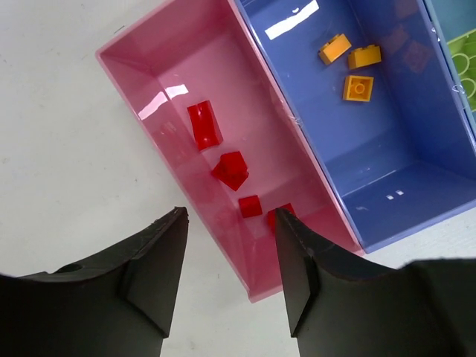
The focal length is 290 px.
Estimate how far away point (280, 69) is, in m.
0.21
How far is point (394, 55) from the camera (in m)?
0.17
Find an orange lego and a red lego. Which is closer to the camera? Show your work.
Orange lego: pixel (335, 48), depth ≈ 18.9 cm
Red lego: pixel (207, 133), depth ≈ 21.0 cm
Depths: 18.9 < 21.0
Closer to the camera: orange lego
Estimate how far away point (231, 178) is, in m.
0.22
